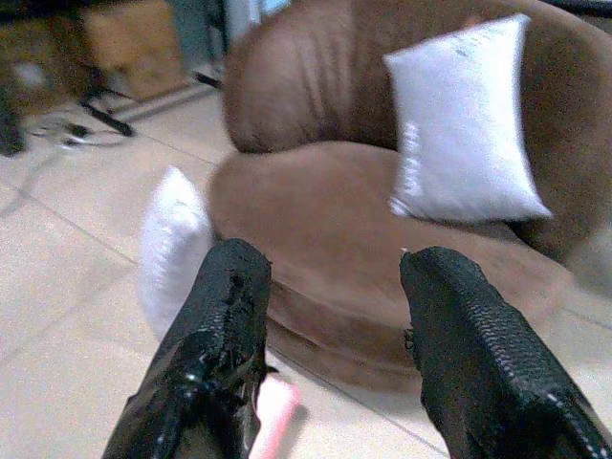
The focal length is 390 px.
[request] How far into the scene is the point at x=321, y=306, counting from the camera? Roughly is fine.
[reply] approx. 66 cm
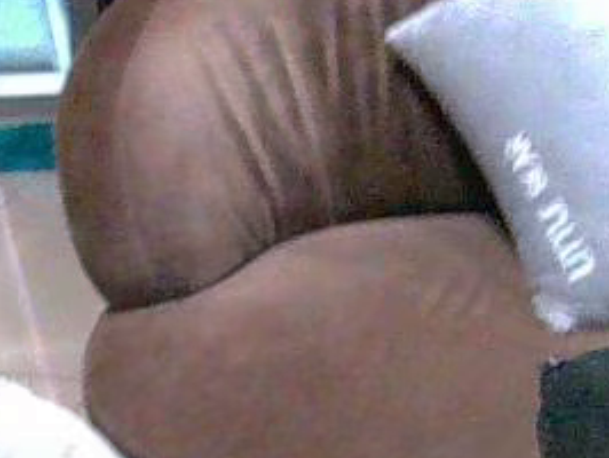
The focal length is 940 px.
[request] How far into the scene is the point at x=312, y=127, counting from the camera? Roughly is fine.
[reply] approx. 111 cm
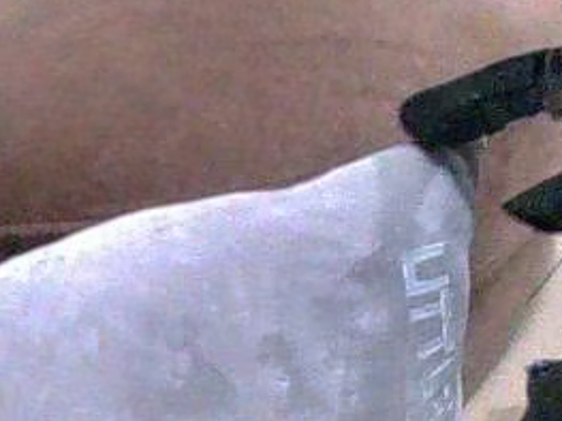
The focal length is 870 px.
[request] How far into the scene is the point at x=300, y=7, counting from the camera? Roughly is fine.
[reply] approx. 51 cm
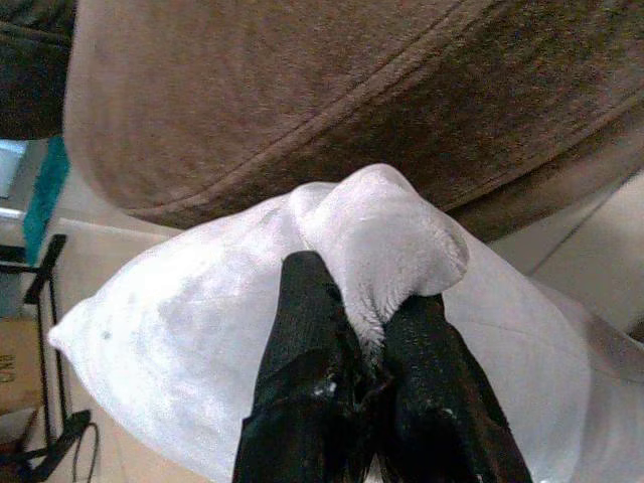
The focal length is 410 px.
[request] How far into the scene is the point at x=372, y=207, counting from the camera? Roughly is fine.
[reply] approx. 8 cm
